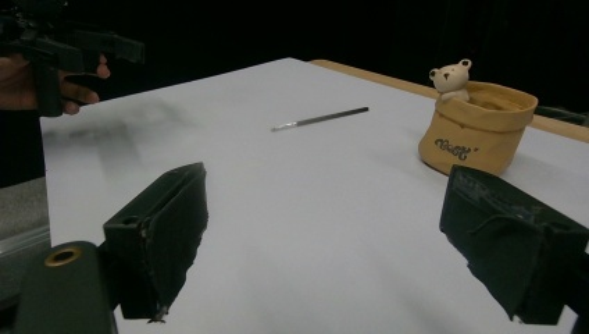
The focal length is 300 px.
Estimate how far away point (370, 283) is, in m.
0.205
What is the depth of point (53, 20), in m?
0.335
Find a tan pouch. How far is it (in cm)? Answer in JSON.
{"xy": [473, 135], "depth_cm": 26.1}
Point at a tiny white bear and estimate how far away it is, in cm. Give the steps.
Location: (450, 77)
Edge pixels: (450, 64), (450, 98)
Size in pixels = 98 - 64 = 34 px
Actual size: about 2.9 cm
Distance = focal length * actual size / size in pixels = 300 * 2.9 / 34 = 25.6 cm
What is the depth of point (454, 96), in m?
0.265
